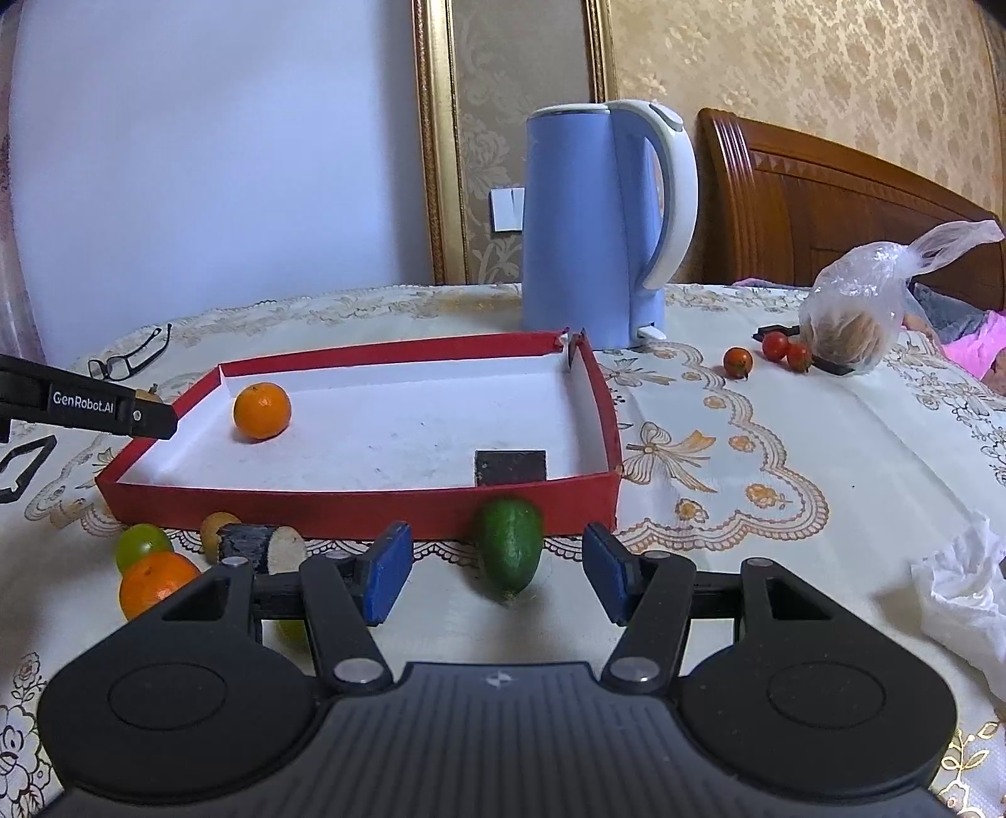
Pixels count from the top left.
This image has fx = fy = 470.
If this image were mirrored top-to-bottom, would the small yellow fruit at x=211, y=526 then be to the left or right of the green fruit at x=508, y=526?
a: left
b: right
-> a: left
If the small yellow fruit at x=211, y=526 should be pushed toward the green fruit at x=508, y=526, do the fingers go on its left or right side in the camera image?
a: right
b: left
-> b: left
